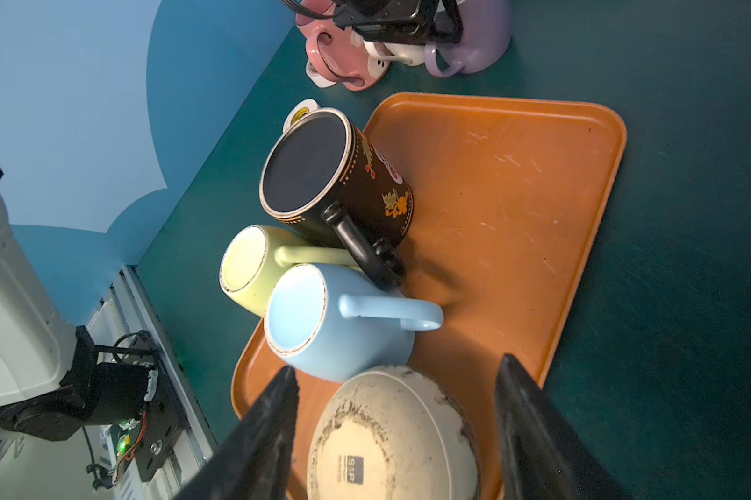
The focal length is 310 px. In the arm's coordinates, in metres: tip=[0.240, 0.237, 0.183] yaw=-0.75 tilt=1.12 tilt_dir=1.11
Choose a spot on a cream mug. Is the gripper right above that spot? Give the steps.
Cream mug: at (394, 438)
Spot straight below the gripper: (502, 409)
Offset right in the image ≈ -0.040 m
Offset up in the image ≈ -0.016 m
Image right, in the arm's axes = (cos(yaw), sin(yaw)) = (cos(-0.75), sin(-0.75)) = (0.732, -0.682)
Image up, in the arm's axes = (-sin(yaw), cos(yaw)) = (0.682, 0.732)
Move = offset right · image right + offset up · image up = -0.040 · (0.732, -0.682) + (-0.016) · (0.682, 0.732) = (-0.040, 0.016) m
New position = tip + move = (0.240, 0.237) + (-0.040, 0.016) = (0.200, 0.253) m
Length of the move = √((-0.040)² + 0.016²) = 0.043 m
Lined up (within 0.02 m)? 0.043 ≥ 0.02, so no
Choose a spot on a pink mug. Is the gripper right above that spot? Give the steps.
Pink mug: at (341, 55)
Spot straight below the gripper: (502, 409)
Offset right in the image ≈ -0.113 m
Offset up in the image ≈ 0.363 m
Image right, in the arm's axes = (cos(yaw), sin(yaw)) = (cos(-0.75), sin(-0.75)) = (0.732, -0.682)
Image up, in the arm's axes = (-sin(yaw), cos(yaw)) = (0.682, 0.732)
Move = offset right · image right + offset up · image up = -0.113 · (0.732, -0.682) + 0.363 · (0.682, 0.732) = (0.165, 0.343) m
New position = tip + move = (0.240, 0.237) + (0.165, 0.343) = (0.405, 0.580) m
Length of the move = √(0.165² + 0.343²) = 0.381 m
Lined up (within 0.02 m)? 0.381 ≥ 0.02, so no
